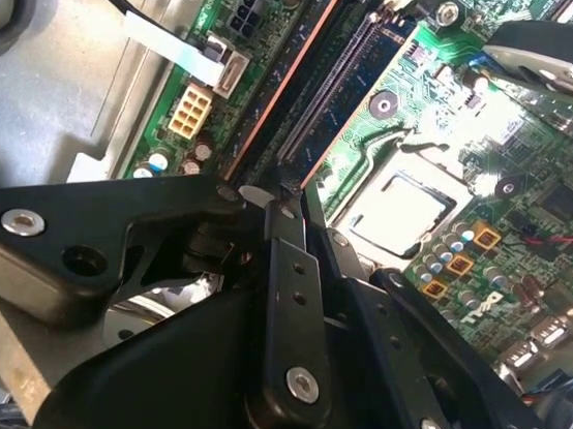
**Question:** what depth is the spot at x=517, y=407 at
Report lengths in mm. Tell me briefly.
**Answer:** The camera is separated from the spot at x=517, y=407 by 86mm.

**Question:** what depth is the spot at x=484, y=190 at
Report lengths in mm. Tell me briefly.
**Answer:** The camera is separated from the spot at x=484, y=190 by 193mm.

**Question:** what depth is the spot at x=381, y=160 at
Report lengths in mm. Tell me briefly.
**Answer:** The camera is separated from the spot at x=381, y=160 by 181mm.

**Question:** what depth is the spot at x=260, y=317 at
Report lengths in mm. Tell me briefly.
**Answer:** The camera is separated from the spot at x=260, y=317 by 78mm.

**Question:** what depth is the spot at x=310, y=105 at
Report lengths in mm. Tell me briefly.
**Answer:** The camera is separated from the spot at x=310, y=105 by 158mm.

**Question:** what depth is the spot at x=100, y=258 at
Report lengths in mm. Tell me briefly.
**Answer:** The camera is separated from the spot at x=100, y=258 by 71mm.

